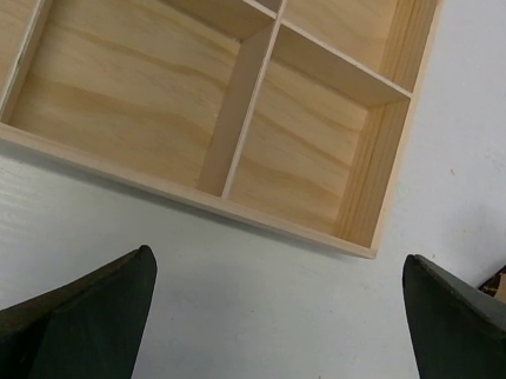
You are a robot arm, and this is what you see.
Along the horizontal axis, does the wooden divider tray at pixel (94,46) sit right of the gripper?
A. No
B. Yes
A
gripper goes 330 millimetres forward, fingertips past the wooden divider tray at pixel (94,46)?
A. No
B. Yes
B
